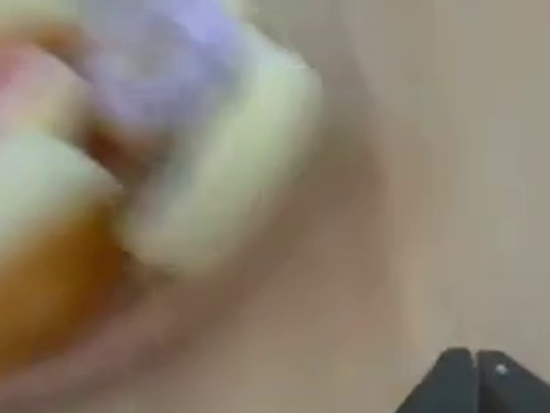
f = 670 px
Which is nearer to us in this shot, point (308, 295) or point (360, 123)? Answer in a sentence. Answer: Point (308, 295) sits closer.
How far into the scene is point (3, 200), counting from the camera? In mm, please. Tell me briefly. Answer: Looks like 204 millimetres.
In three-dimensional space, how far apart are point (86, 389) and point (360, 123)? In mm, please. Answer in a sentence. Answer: The distance is about 132 millimetres.
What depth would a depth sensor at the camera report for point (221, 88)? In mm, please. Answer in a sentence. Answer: It's 209 millimetres away.
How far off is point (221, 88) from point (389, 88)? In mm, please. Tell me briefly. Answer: About 78 millimetres apart.
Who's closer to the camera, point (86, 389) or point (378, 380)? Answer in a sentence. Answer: It looks like point (378, 380) is nearer.
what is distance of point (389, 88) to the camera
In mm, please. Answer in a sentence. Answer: I'd say 260 millimetres.
